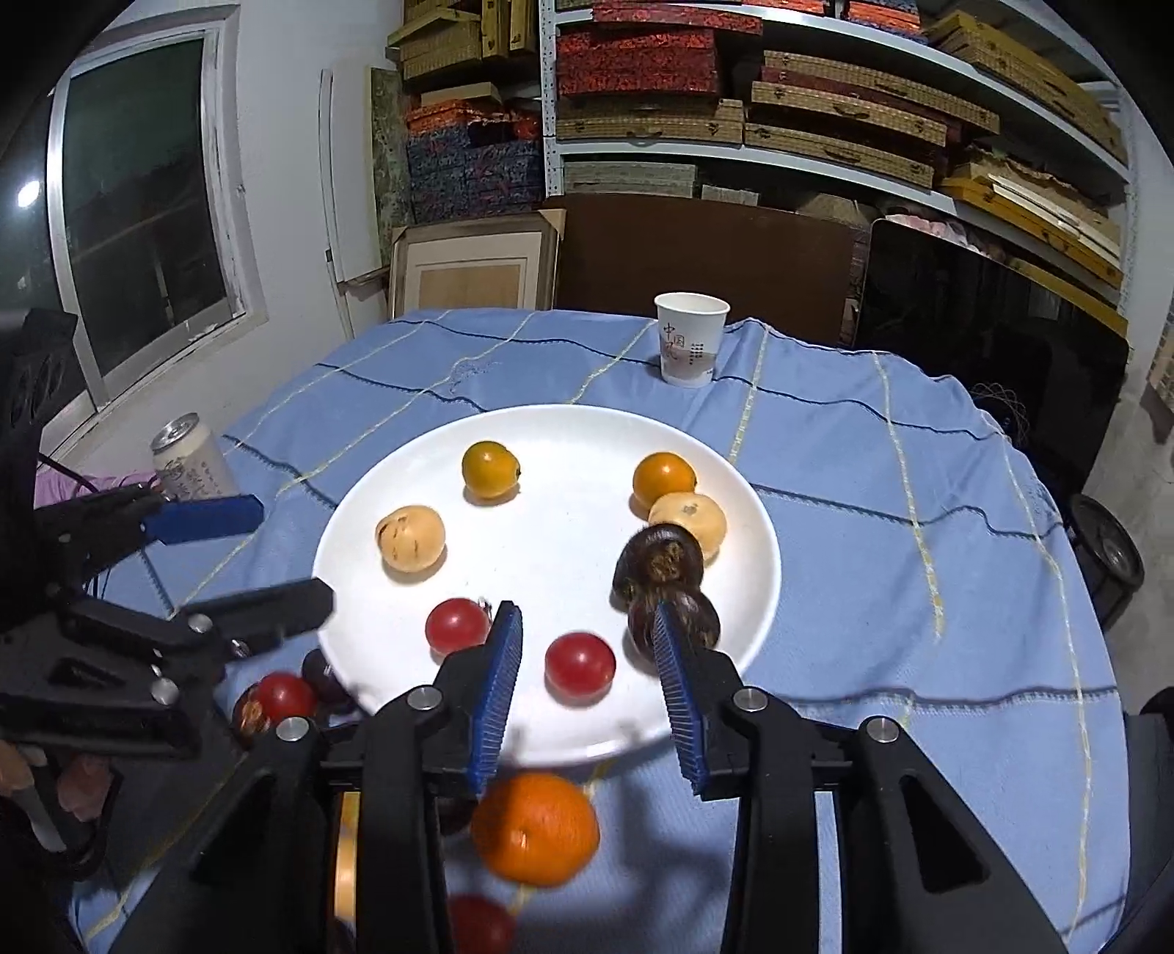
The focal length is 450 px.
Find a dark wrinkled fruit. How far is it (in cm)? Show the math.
Position in the image: (662, 555)
Edges: (614, 574), (701, 549)
Size in the image = sqrt((701 - 614)**2 + (574 - 549)**2) = 91 px
True size ~ 4.5 cm
Distance from the camera = focal length * true size / size in the image = 450 * 4.5 / 91 = 22.3 cm
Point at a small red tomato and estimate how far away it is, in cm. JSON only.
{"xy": [580, 664], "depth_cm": 17.9}
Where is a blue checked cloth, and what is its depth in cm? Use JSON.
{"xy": [935, 604], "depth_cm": 20.8}
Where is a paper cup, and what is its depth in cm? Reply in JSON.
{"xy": [690, 319], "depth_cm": 38.5}
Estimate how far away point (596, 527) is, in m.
0.28
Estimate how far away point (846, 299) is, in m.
1.00
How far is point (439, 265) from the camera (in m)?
1.30
